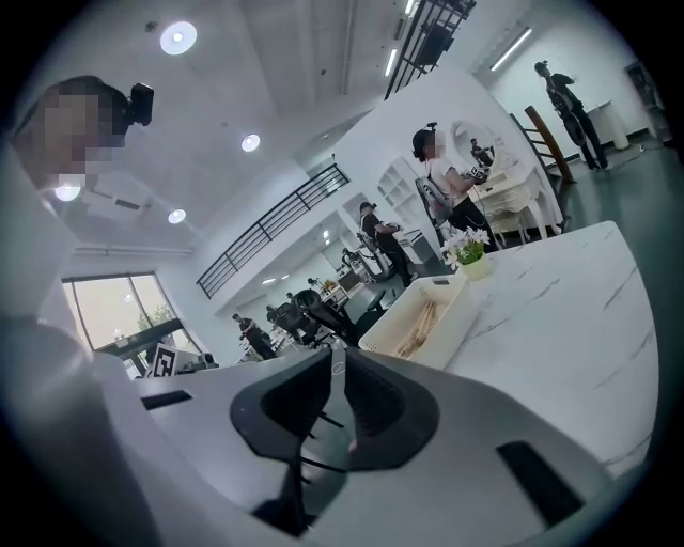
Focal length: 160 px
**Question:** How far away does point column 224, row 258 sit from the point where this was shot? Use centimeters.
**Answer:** The distance from the camera to point column 224, row 258 is 429.0 centimeters.

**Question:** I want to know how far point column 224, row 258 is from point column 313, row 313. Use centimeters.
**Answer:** The 3D distance between point column 224, row 258 and point column 313, row 313 comes to 450.7 centimeters.

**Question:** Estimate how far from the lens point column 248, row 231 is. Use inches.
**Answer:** Point column 248, row 231 has a depth from the camera of 172.3 inches.

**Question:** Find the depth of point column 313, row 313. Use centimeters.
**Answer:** Point column 313, row 313 lies at roughly 128.7 centimeters from the camera.

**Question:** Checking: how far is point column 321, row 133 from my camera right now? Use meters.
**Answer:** From the lens, point column 321, row 133 is about 4.489 meters away.

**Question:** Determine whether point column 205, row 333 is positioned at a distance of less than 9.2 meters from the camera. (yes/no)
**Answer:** yes

